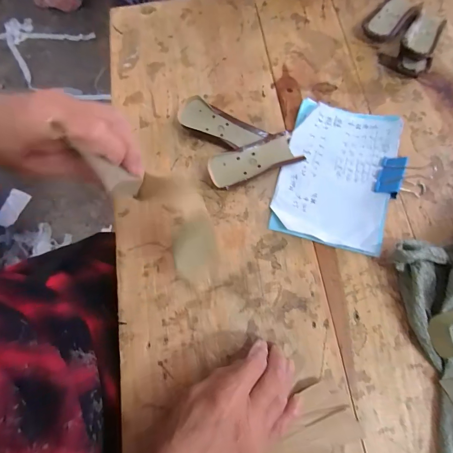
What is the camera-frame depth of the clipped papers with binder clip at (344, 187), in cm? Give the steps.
Edge pixels: (346, 110), (321, 243)
True span across the view: about 17.0 cm
Span in pixels = sqrt((346 - 321)^2 + (243 - 110)^2) = 135 px
Focal length: about 280 px
Distance = focal length * true span / span in pixels = 280 * 17.0 / 135 = 35.3 cm
